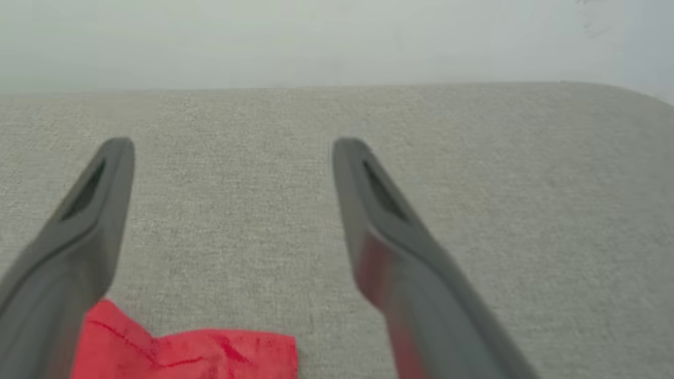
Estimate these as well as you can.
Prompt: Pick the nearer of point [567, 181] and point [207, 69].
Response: point [567, 181]

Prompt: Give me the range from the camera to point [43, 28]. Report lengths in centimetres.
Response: About 53.0 centimetres from the camera.

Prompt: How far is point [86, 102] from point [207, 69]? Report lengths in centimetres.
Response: I get 20.3 centimetres.

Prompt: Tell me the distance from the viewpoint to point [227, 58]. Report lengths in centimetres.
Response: Somewhere near 58.6 centimetres.

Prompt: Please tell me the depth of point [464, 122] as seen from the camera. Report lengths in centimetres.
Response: 41.0 centimetres or so.

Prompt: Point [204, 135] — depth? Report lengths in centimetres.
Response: That's 37.3 centimetres.

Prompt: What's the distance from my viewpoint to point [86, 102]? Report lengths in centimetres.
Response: Estimated at 41.5 centimetres.

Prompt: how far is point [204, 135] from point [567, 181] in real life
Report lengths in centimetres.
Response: Around 24.7 centimetres.

